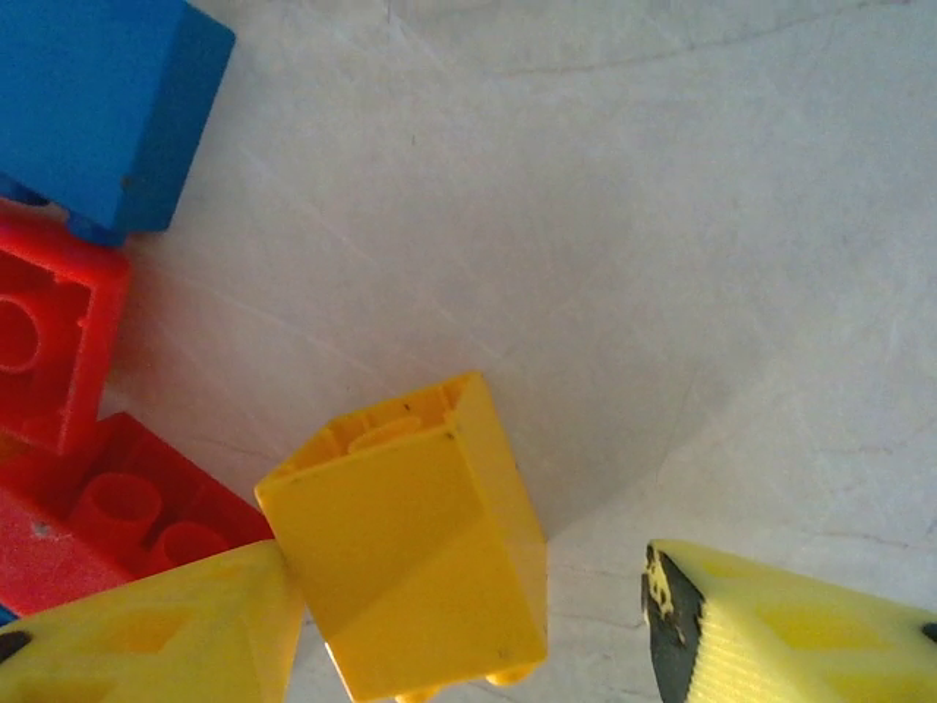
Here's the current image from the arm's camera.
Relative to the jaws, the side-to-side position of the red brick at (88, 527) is 6.1 cm to the left.
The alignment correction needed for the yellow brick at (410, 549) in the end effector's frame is 0.9 cm to the left and 1.1 cm up.
